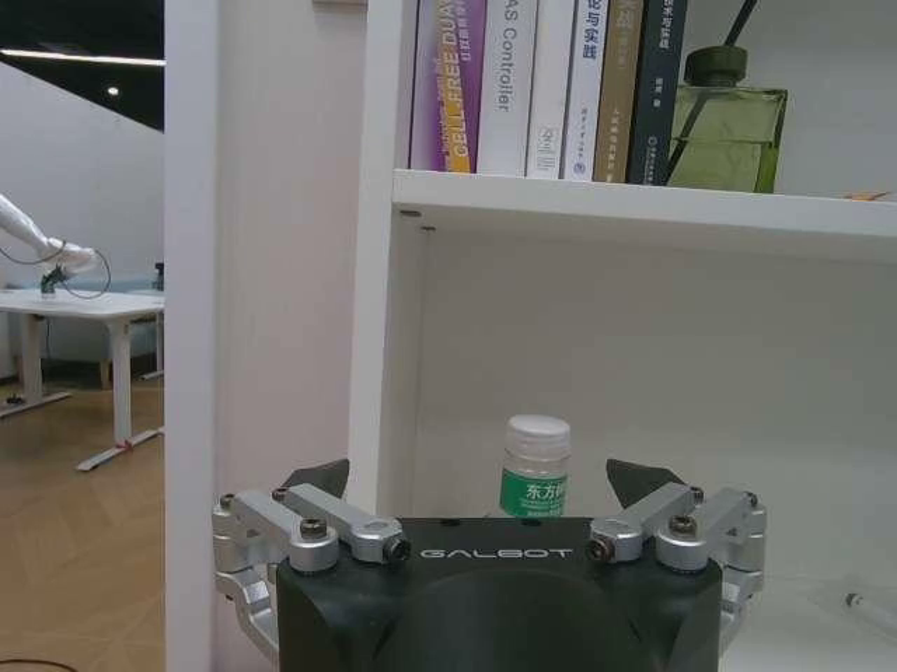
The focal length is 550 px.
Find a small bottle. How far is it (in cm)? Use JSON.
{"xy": [537, 444], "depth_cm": 32.8}
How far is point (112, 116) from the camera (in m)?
4.011
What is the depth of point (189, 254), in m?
0.539
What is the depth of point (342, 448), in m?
0.572
